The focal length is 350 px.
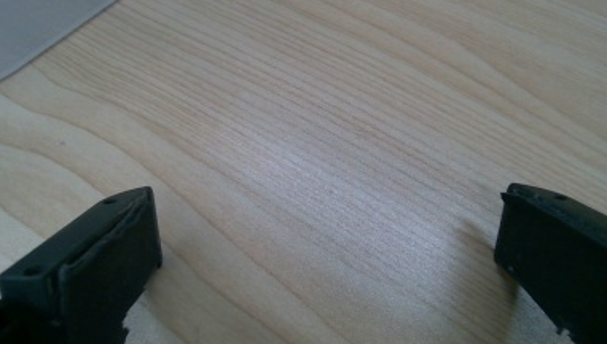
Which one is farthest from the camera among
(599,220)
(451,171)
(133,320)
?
(451,171)

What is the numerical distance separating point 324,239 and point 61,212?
78 millimetres

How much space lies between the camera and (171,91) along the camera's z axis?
122 mm

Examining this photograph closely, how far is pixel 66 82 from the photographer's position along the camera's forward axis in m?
0.123

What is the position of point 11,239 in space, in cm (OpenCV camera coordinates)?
(-8.3, 1.9, 9.6)

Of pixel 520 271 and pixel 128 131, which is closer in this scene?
pixel 520 271

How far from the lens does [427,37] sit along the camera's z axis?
13.5cm

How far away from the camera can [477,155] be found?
0.112 m

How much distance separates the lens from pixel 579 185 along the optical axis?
0.108 metres

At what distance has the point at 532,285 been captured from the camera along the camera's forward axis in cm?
7.5

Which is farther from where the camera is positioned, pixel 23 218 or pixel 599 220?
pixel 23 218

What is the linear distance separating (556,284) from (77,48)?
0.165 metres

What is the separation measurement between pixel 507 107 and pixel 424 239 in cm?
5.9

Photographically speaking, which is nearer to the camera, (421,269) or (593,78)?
(421,269)

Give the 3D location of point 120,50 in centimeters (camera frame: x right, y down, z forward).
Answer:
(-7.0, -4.7, 13.0)

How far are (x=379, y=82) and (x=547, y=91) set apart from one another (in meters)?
0.059

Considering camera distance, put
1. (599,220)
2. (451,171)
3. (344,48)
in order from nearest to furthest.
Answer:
1. (599,220)
2. (451,171)
3. (344,48)

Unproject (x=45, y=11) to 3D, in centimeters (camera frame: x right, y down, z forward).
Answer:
(-10.6, -6.6, 13.9)

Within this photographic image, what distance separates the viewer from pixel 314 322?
88 mm

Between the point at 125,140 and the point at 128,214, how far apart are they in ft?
0.169

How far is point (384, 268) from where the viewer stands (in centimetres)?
9.5

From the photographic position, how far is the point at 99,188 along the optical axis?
10.4cm
